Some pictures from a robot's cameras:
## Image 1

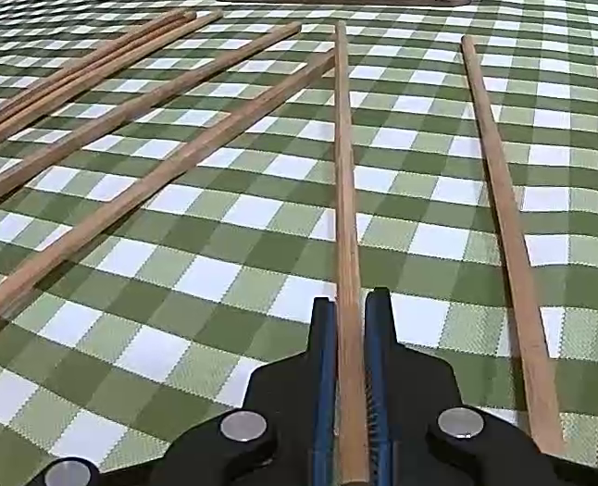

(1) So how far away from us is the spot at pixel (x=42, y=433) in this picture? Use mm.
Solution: 119
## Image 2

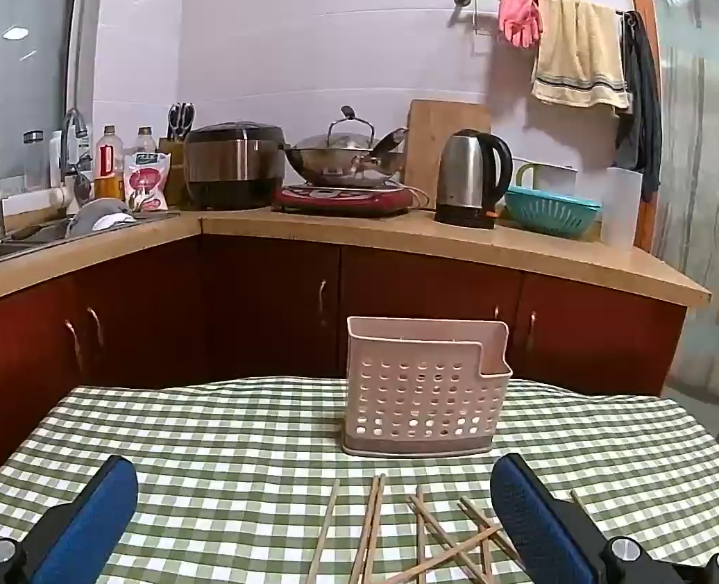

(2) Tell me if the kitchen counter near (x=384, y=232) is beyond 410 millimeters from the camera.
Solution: Yep
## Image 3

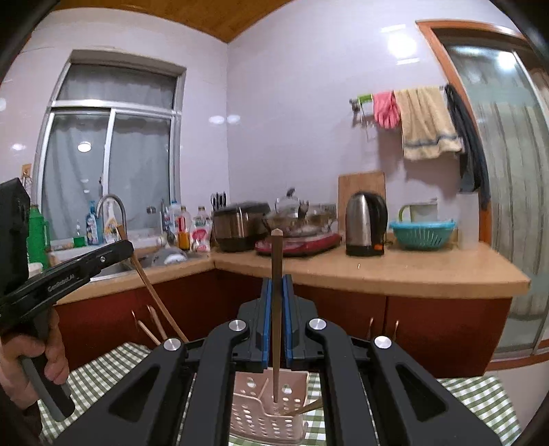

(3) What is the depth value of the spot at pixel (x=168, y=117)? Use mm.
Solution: 1349
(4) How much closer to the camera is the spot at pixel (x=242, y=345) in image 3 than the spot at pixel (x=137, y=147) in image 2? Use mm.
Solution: 1050
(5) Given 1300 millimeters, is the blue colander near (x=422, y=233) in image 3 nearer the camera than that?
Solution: Yep
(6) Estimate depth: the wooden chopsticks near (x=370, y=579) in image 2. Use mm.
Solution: 293
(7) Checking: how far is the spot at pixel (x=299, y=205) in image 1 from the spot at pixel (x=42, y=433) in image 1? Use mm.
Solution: 102
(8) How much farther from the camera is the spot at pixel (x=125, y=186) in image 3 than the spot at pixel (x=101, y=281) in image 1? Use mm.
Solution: 1035
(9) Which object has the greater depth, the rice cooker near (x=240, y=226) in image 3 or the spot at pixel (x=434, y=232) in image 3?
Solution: rice cooker near (x=240, y=226) in image 3
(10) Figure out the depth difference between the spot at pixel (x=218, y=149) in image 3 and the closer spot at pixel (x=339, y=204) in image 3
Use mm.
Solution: 540
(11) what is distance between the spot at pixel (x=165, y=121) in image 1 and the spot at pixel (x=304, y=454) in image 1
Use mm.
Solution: 189
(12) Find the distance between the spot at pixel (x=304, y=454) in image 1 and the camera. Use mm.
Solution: 77
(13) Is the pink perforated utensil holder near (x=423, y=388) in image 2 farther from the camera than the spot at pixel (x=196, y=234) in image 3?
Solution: Nope
